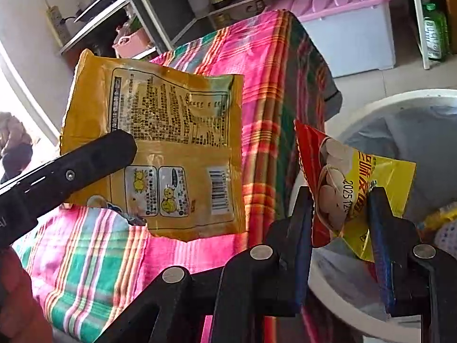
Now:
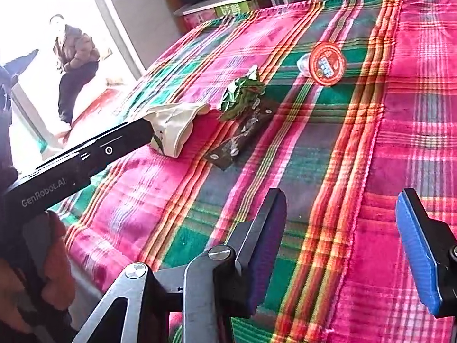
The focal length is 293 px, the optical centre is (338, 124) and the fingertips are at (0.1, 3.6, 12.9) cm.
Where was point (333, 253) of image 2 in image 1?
[138, 247]
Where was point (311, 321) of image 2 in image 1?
[126, 294]
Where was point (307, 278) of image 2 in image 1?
[126, 266]
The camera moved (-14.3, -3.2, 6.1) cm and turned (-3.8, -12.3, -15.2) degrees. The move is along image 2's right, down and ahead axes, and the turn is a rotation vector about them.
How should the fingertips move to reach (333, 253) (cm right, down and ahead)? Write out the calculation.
Same point in image 1: (138, 247)
Lens distortion: too large to triangulate
Depth by eye ≈ 16.9 cm
Right of the camera ≈ -0.3 cm
Down from the camera ≈ 8.0 cm
Offset = (right, down, depth) - fingertips = (-0.3, 8.0, 16.9) - (0.1, 3.6, 12.9) = (-0.4, 4.4, 4.0) cm
Would the fingertips close on that exact spot? no
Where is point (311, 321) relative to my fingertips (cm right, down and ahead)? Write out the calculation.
Same point in image 1: (126, 294)
Lens distortion: too large to triangulate
Depth by eye ≈ 13.7 cm
Right of the camera ≈ -1.5 cm
Down from the camera ≈ 11.1 cm
Offset = (right, down, depth) - fingertips = (-1.5, 11.1, 13.7) - (0.1, 3.6, 12.9) = (-1.6, 7.5, 0.8) cm
Would the fingertips close on that exact spot? no
